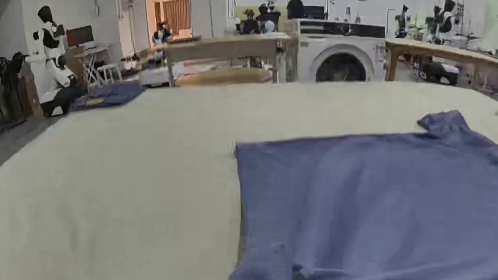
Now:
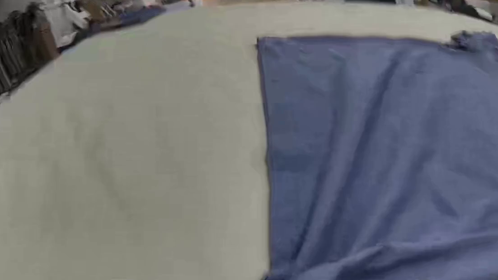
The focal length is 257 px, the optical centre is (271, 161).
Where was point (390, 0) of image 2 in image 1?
[360, 73]
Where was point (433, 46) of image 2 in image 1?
[399, 137]
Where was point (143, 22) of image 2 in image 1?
[126, 103]
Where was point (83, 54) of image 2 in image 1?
[69, 136]
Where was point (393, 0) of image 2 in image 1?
[362, 72]
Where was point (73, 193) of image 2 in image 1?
out of view
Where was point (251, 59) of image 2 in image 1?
[232, 168]
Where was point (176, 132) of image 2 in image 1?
[168, 256]
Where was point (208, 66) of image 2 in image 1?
[191, 176]
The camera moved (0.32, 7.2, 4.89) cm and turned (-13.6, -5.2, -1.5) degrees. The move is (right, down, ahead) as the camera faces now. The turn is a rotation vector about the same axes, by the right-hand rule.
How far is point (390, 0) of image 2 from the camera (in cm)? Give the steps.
Match in image 1: (360, 73)
Lens distortion: too large to triangulate
Depth by eye: about 128.3 cm
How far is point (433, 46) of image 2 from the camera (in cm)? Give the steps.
Match in image 1: (399, 137)
Lens distortion: too large to triangulate
Depth by eye: about 40.4 cm
